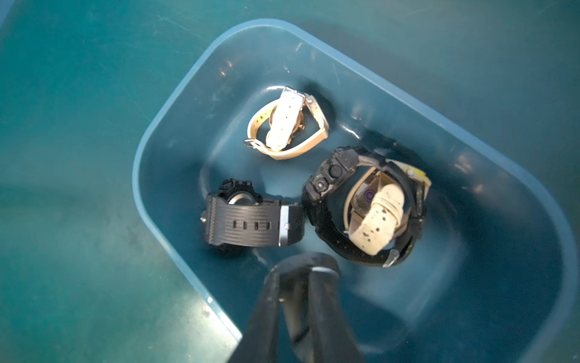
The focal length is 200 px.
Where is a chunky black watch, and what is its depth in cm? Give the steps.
Pixel: (242, 220)
Edge pixels: (203, 212), (303, 213)
Span in pixels = √((303 - 203)² + (213 - 212)²) = 100 px
Physical span ≈ 6.8 cm
Depth = focal length · physical span / span in pixels = 200 · 6.8 / 100 = 13.6 cm
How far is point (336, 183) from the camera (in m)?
0.136
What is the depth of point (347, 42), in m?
0.202
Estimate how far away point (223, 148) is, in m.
0.203
